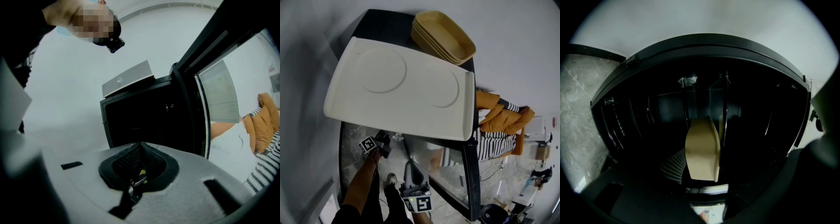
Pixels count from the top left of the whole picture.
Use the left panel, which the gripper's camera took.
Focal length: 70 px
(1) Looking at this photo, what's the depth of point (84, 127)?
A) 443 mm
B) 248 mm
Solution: A) 443 mm
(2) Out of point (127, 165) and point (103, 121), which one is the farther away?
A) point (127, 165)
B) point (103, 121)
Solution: B) point (103, 121)
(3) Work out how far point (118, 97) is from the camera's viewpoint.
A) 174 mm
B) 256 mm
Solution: B) 256 mm
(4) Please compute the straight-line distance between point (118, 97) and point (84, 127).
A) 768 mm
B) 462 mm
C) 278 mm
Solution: B) 462 mm
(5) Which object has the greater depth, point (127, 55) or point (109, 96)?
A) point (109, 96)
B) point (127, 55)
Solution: B) point (127, 55)
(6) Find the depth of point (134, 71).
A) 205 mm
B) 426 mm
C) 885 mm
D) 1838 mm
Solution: A) 205 mm
